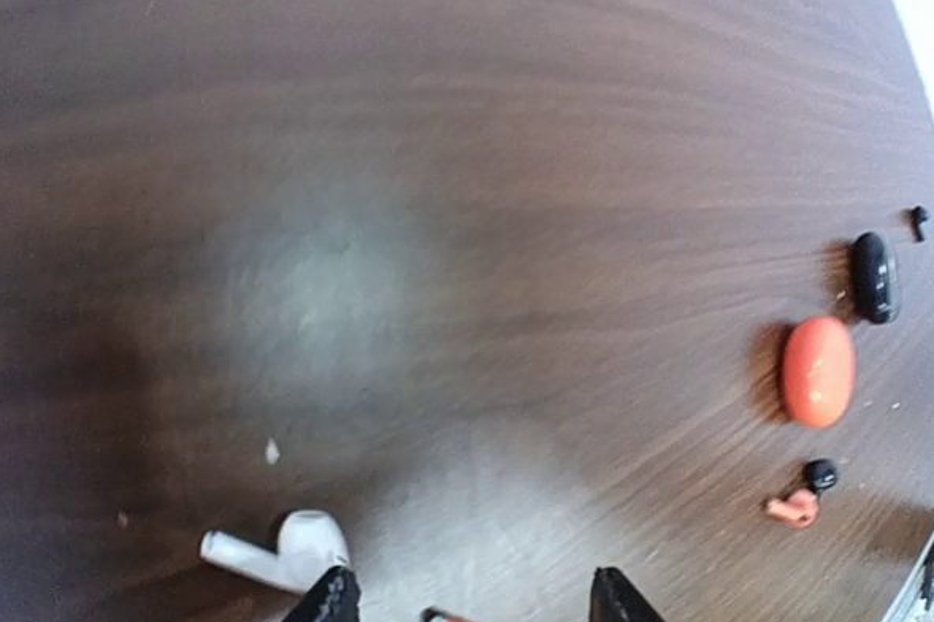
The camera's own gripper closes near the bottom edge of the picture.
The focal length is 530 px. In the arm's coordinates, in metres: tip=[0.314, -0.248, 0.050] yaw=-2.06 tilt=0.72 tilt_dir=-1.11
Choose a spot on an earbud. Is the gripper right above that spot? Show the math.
Earbud: pixel (313, 543)
Spot straight below the gripper: (408, 547)
Offset right in the image ≈ -0.024 m
Offset up in the image ≈ 0.003 m
Image right, in the arm's axes = (cos(yaw), sin(yaw)) = (cos(-2.06), sin(-2.06)) = (-0.470, -0.883)
Image up, in the arm's axes = (-sin(yaw), cos(yaw)) = (0.883, -0.470)
Move = offset right × image right + offset up × image up = -0.024 × (-0.470, -0.883) + 0.003 × (0.883, -0.470) = (0.014, 0.020) m
Goal = tip + move = (0.314, -0.248) + (0.014, 0.020) = (0.328, -0.228) m
Length of the move = √(0.014² + 0.020²) = 0.024 m
Lined up (within 0.02 m)? 0.024 ≥ 0.02, so no
